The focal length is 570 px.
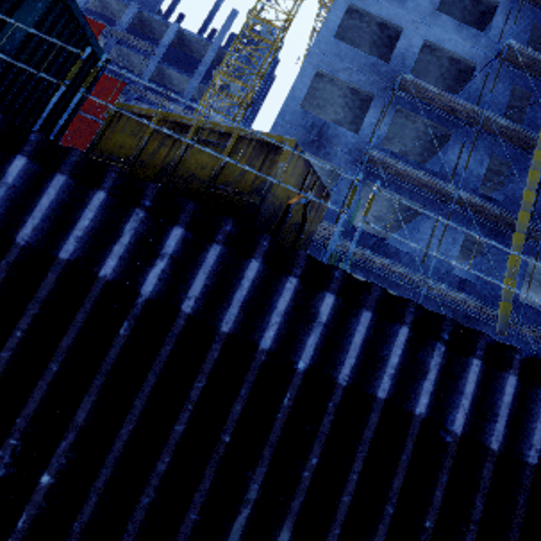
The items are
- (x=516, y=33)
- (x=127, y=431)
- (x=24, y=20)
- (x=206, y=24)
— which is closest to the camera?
(x=127, y=431)

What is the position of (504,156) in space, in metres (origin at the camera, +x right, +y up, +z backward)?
(10.84, 5.32, -24.87)

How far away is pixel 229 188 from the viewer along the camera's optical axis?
8363mm

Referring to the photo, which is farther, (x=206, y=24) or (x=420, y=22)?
(x=206, y=24)

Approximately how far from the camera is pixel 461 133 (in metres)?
24.8

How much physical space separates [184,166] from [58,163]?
7.27ft

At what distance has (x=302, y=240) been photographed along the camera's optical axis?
934 cm

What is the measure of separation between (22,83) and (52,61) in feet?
2.30

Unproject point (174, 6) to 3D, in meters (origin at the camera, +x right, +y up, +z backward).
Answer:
(-10.23, 28.42, -58.81)

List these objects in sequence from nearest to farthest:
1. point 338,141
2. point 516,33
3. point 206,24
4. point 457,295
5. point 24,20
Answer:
point 24,20, point 457,295, point 338,141, point 516,33, point 206,24

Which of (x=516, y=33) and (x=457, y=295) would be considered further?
(x=516, y=33)

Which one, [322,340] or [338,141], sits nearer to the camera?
[322,340]

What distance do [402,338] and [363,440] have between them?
4.06 ft

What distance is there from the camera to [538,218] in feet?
80.6

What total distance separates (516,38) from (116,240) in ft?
85.8

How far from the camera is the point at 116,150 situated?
31.4ft

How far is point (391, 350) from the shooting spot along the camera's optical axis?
23.1 feet

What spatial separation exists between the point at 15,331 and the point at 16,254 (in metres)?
0.84

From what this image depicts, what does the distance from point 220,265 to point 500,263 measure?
20.0 m

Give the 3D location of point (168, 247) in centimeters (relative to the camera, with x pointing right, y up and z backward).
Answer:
(-117, 33, -696)

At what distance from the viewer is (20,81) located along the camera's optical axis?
8851mm

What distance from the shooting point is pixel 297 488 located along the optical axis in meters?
6.72

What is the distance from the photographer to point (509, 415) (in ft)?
23.3
